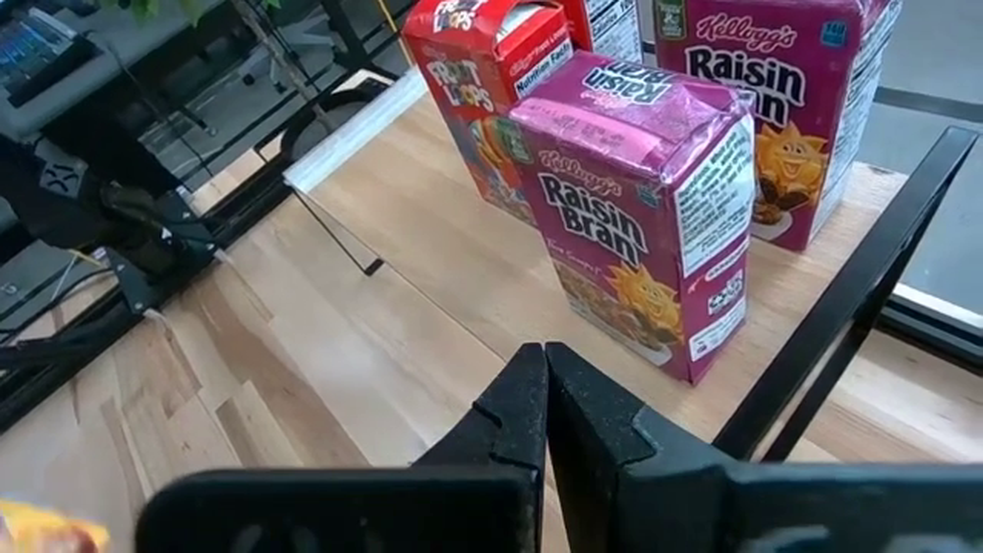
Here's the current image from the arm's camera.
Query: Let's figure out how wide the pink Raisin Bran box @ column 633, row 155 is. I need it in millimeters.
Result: Looks like 80 mm.
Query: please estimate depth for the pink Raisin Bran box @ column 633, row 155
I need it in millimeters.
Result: Maybe 136 mm.
